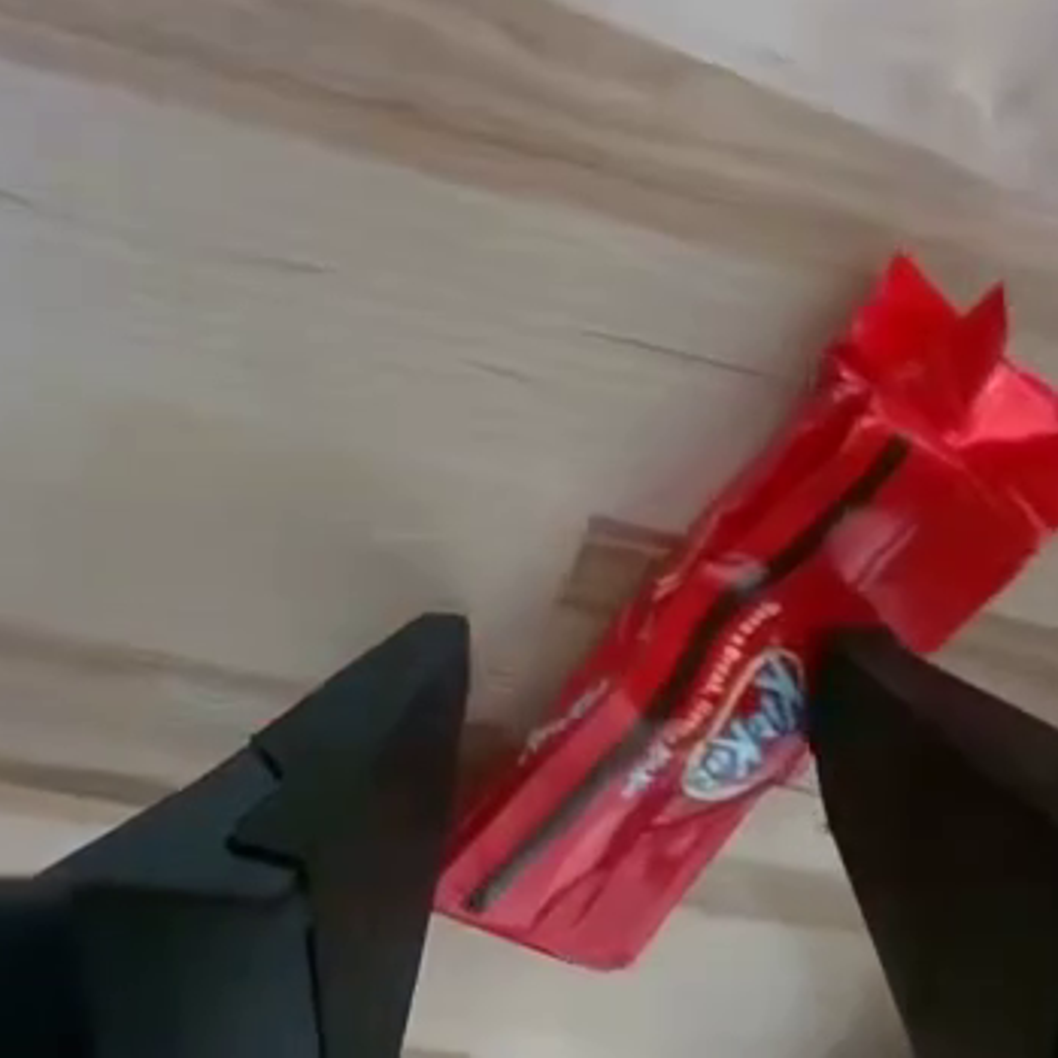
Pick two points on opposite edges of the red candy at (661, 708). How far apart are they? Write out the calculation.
True size ≈ 8.4 cm
Opposite edges: (450, 914), (1014, 364)
Size in the image = √((1014 - 450)² + (914 - 364)²) = 788 px
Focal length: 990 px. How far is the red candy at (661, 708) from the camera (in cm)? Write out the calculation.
Distance = focal length · true size / size in the image = 990 · 8.4 / 788 = 10.6 cm
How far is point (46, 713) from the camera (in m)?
0.105
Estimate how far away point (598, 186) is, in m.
0.087
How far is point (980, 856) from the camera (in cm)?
7.4
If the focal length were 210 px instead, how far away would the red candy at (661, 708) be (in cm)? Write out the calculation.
Distance = focal length · true size / size in the image = 210 · 8.4 / 788 = 2.2 cm
